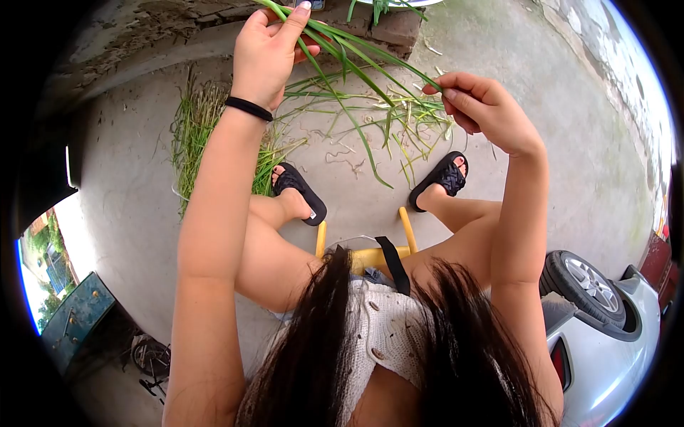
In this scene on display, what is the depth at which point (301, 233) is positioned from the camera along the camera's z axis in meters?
0.81

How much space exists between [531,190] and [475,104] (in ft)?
0.37

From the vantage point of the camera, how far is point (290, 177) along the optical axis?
2.219 feet

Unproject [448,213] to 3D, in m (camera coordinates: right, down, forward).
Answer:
(0.225, 0.001, 0.473)

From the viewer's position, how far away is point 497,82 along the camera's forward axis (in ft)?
0.51

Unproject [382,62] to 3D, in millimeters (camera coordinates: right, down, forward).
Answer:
(95, -474, 561)

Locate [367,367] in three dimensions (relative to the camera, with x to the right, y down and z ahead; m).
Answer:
(0.015, 0.155, 0.180)

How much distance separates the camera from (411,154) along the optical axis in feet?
2.25

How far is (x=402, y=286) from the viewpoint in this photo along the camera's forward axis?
1.329 ft

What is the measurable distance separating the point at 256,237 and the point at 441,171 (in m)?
0.57

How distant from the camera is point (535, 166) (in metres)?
0.17

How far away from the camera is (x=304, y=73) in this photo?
59.7cm

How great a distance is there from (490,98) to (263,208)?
0.39m

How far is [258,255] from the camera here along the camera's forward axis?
0.993 feet

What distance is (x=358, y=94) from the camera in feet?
2.02
